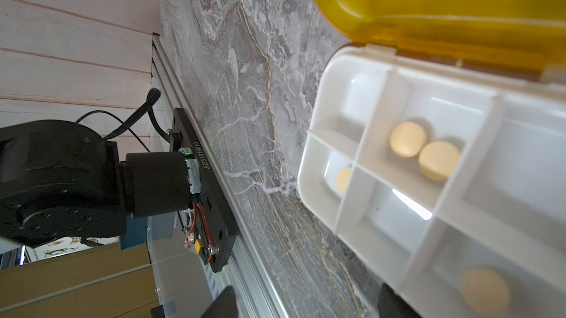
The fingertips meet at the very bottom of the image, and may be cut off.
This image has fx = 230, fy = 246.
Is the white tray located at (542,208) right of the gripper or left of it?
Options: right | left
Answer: right
